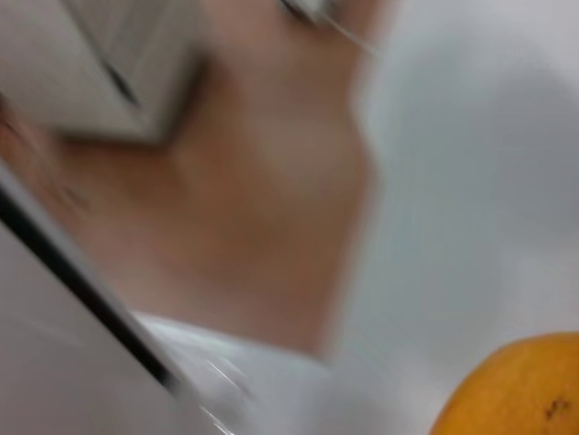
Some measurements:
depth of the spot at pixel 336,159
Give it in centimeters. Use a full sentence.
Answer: The estimated depth of the spot at pixel 336,159 from the camera is 115.8 centimeters.
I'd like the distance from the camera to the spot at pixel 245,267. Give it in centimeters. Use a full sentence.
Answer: Measured from the camera, the spot at pixel 245,267 is 109.5 centimeters away.
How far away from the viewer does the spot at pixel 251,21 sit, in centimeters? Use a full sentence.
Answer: Measured from the camera, the spot at pixel 251,21 is 140.4 centimeters away.
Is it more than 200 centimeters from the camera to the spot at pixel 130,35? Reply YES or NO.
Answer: NO
